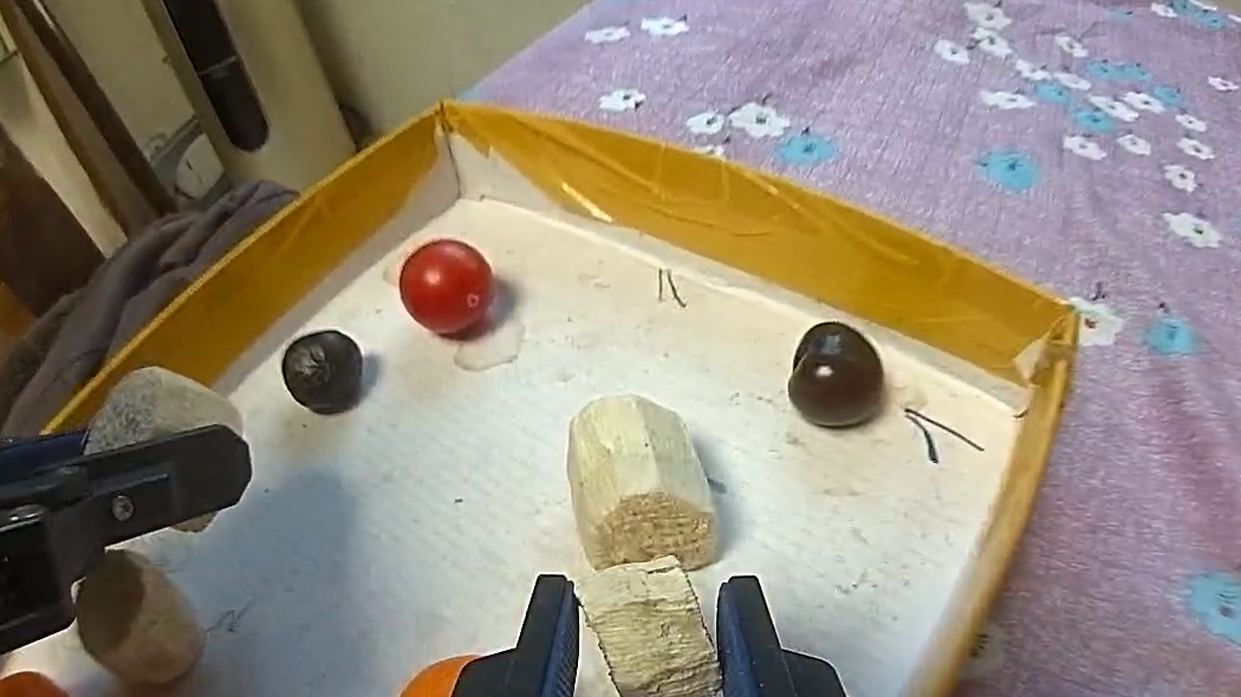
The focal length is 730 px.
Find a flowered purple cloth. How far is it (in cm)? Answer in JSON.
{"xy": [1191, 673], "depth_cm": 12.8}
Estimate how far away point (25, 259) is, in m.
0.587
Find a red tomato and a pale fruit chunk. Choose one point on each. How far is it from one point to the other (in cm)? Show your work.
Red tomato: at (443, 279), depth ≈ 21.0 cm
Pale fruit chunk: at (641, 493), depth ≈ 14.8 cm
Gap across the image ≈ 8.1 cm
Depth gap = 21.0 − 14.8 = 6.2 cm
Straight-line distance = √(gap across the image² + depth gap²) = √(8.1² + 6.2²) = 10.2 cm
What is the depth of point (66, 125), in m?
1.218
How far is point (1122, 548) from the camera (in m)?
0.154
